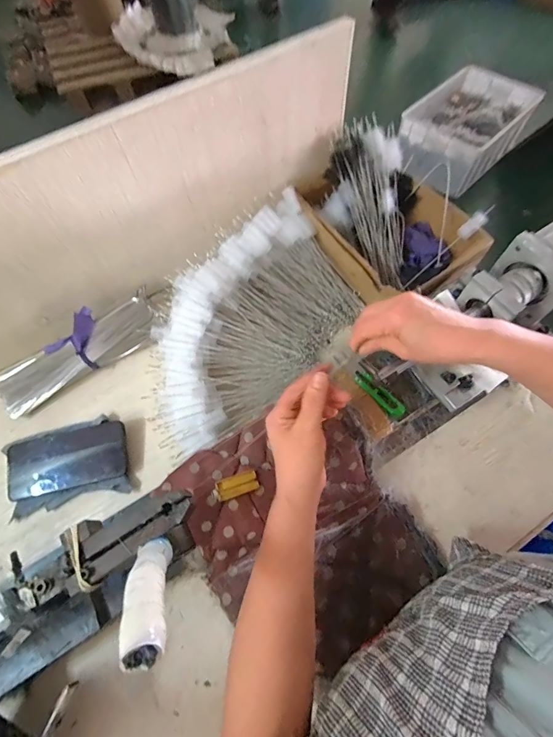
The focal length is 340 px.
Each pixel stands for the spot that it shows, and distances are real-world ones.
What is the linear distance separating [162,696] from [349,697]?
25.3 centimetres

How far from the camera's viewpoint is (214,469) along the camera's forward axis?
42.6cm

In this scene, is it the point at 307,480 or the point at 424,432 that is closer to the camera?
the point at 307,480

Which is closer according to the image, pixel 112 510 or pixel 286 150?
pixel 112 510

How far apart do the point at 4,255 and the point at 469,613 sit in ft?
1.966

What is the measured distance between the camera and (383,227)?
564 millimetres

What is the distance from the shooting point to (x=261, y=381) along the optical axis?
0.517 metres

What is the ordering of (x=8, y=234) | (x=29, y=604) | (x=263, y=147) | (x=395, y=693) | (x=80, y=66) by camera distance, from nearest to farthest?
1. (x=395, y=693)
2. (x=29, y=604)
3. (x=8, y=234)
4. (x=263, y=147)
5. (x=80, y=66)

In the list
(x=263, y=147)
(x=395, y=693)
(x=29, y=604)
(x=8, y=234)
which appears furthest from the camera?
(x=263, y=147)

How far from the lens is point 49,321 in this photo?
1.725 ft

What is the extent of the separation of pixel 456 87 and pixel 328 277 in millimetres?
1965

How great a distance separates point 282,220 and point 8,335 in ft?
1.489

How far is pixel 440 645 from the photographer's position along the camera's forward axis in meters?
0.242

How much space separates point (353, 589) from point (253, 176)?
0.597 m

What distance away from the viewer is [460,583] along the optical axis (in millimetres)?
280

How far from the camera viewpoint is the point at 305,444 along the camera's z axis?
0.329 meters

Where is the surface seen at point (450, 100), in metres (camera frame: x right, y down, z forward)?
(0.914, -1.408, 1.793)

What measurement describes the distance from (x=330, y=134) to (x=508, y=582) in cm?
61.2

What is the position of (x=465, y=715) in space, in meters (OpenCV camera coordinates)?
(0.105, 0.193, 0.195)

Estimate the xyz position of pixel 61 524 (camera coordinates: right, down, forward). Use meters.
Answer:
(-0.286, 0.208, 0.457)

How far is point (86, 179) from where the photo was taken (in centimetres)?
41.1

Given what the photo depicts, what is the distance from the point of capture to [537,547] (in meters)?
0.434

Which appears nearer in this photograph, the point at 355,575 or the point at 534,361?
the point at 534,361
